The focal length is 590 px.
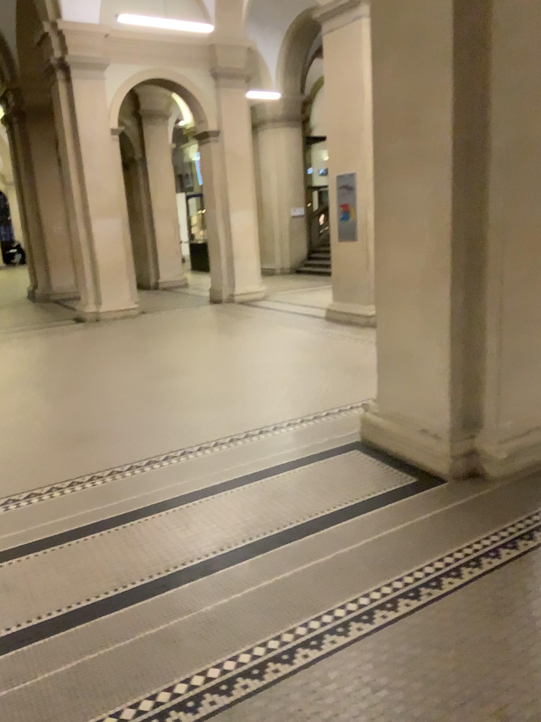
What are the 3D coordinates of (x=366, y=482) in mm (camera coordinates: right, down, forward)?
(570, 758, 3480)

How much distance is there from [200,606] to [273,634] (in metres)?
0.36

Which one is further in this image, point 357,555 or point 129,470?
point 129,470

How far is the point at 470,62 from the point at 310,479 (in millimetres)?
2473

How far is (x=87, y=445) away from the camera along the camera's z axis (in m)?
4.29

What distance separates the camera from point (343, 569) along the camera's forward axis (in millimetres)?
2615

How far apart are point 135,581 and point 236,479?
108 centimetres

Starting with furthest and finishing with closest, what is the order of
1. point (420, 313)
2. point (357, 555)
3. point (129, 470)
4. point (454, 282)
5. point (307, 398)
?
point (307, 398) → point (129, 470) → point (420, 313) → point (454, 282) → point (357, 555)

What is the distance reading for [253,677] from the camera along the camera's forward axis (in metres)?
2.03

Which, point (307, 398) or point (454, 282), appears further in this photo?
point (307, 398)

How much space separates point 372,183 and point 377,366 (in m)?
1.17

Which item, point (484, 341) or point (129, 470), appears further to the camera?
point (129, 470)

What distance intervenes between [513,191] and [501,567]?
190cm

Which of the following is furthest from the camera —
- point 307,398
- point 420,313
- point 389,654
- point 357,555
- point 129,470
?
point 307,398

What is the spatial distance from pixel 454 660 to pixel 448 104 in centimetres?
266

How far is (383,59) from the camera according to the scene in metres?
3.47

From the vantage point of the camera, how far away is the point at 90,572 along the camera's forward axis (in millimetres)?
2719

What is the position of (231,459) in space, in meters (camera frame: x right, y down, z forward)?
(-0.25, 0.70, 3.91)

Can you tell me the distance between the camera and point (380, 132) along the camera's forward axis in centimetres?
358

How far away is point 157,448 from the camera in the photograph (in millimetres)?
4168

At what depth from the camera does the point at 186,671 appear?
2.08m

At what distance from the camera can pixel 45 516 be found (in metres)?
3.29

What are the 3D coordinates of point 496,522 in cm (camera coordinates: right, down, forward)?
(112, 83, 294)
